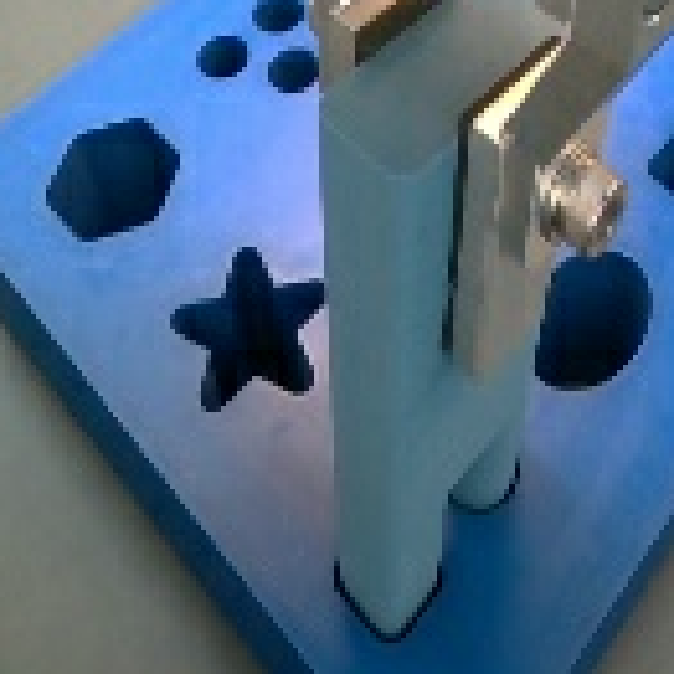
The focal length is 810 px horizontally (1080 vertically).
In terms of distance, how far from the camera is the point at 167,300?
0.24 metres

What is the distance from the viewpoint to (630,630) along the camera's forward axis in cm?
23.6

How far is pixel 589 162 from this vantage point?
111 millimetres

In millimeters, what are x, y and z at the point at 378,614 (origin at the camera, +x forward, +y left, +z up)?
(186, -10, -49)

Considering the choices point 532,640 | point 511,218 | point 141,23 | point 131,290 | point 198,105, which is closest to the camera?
point 511,218

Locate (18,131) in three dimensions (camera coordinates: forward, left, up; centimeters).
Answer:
(28.6, 10.8, 5.2)

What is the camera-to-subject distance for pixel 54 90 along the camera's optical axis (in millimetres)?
296

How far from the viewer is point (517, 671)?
18.3 cm

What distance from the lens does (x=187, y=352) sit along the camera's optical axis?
0.772 feet

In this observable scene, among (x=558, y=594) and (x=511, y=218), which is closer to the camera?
(x=511, y=218)

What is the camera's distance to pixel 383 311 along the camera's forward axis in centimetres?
13.1

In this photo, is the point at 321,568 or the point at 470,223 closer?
the point at 470,223

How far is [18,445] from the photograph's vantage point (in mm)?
284

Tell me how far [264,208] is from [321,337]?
45 millimetres

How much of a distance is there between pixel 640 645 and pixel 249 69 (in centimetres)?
19.6

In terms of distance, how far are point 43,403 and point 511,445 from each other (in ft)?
0.58

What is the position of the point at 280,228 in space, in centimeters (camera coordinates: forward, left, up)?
(25.6, 1.7, 2.5)

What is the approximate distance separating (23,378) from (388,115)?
0.711 ft

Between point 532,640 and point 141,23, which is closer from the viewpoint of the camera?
point 532,640

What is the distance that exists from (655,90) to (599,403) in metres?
0.10

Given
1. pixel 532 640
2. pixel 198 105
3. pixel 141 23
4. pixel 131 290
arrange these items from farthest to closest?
pixel 141 23, pixel 198 105, pixel 131 290, pixel 532 640

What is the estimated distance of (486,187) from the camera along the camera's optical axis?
11.7 cm

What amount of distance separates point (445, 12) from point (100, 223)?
19.6cm
